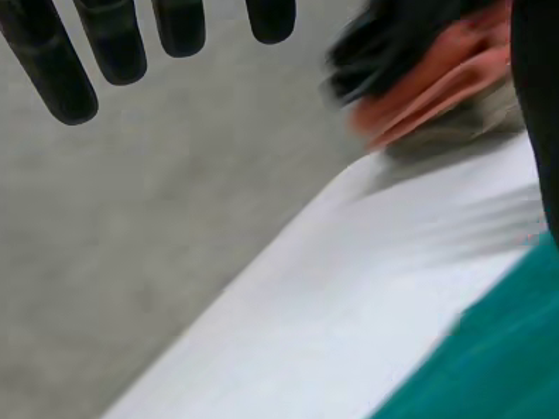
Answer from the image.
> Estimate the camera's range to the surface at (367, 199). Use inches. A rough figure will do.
Approximately 28 inches.
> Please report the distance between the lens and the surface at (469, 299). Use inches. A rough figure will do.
Approximately 14 inches.
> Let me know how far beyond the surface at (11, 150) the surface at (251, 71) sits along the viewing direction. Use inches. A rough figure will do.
Approximately 10 inches.
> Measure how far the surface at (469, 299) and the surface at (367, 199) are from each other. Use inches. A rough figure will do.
Approximately 14 inches.
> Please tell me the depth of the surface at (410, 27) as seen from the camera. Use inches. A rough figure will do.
Approximately 21 inches.
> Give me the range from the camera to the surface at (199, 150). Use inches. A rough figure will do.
Approximately 33 inches.
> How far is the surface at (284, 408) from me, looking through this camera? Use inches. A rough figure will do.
Approximately 15 inches.
